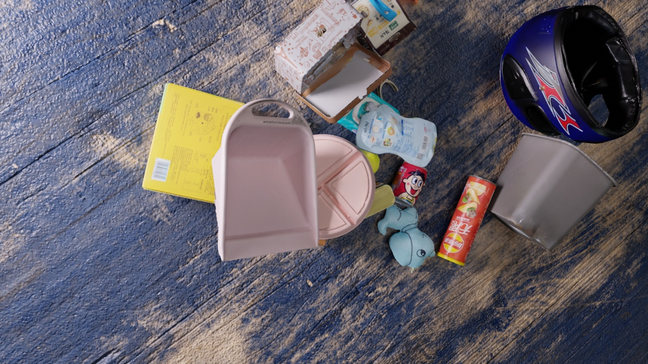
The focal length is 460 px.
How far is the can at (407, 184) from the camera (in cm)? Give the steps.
Edges: (417, 166), (398, 205)
Physical size ≈ 10.2 cm
Size in the image = √((417 - 398)² + (205 - 166)²) = 43 px
Depth = focal length × physical size / size in the image = 460 × 10.2 / 43 = 109.1 cm
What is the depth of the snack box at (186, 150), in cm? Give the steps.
Edges: (204, 92), (177, 196)
Physical size ≈ 21.4 cm
Size in the image = √((204 - 177)² + (196 - 92)²) = 107 px
Depth = focal length × physical size / size in the image = 460 × 21.4 / 107 = 92.0 cm
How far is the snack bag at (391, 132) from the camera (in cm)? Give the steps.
Edges: (359, 122), (435, 147)
Physical size ≈ 17.3 cm
Size in the image = √((435 - 359)² + (147 - 122)²) = 80 px
Depth = focal length × physical size / size in the image = 460 × 17.3 / 80 = 99.5 cm
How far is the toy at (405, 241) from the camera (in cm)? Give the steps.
Edges: (388, 207), (421, 265)
Physical size ≈ 15.9 cm
Size in the image = √((421 - 388)² + (265 - 207)²) = 67 px
Depth = focal length × physical size / size in the image = 460 × 15.9 / 67 = 109.2 cm
